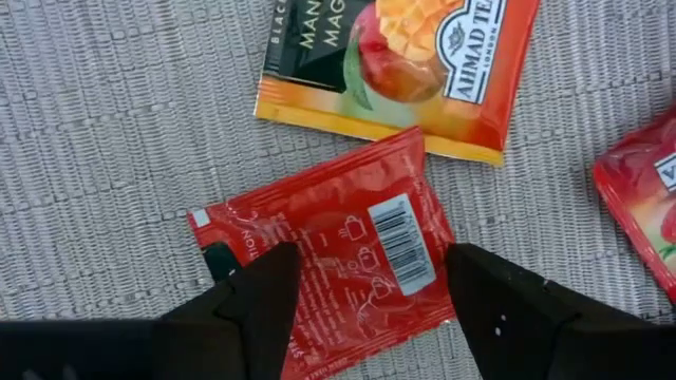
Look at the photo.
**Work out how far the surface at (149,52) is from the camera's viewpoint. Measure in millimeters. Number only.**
97

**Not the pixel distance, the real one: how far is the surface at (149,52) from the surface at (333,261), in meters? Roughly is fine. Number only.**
0.08

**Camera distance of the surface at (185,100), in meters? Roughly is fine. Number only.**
0.10

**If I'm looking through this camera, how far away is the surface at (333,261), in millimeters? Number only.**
99

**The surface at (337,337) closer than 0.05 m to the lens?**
Nope

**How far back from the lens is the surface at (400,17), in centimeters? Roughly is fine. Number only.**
9

